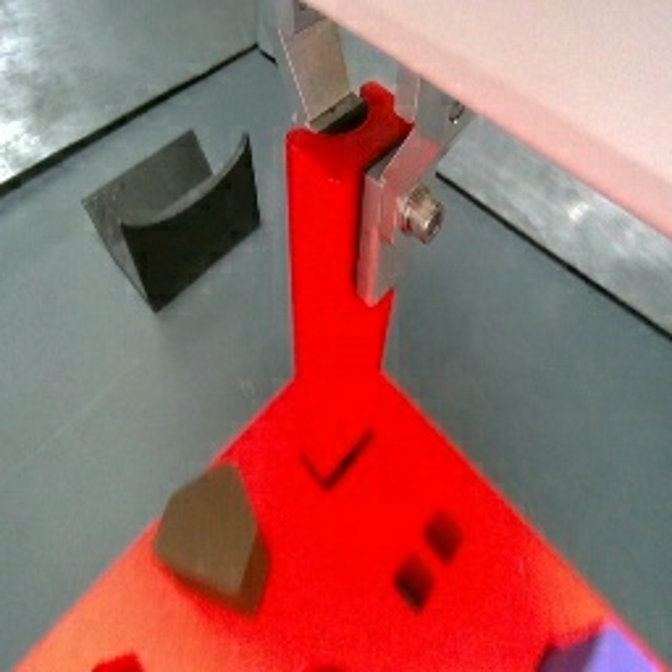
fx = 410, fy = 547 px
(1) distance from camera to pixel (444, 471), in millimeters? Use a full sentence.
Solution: The estimated depth of pixel (444, 471) from the camera is 231 mm.
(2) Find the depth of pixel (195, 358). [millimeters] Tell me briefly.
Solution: The distance between the lens and pixel (195, 358) is 330 mm.
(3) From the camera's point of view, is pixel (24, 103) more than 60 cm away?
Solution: no
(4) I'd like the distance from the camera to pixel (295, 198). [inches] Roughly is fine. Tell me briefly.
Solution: From the lens, pixel (295, 198) is about 5 in away.
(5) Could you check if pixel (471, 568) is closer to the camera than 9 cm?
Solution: no
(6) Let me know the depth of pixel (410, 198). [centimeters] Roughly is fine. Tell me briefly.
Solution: In camera coordinates, pixel (410, 198) has a depth of 11 cm.
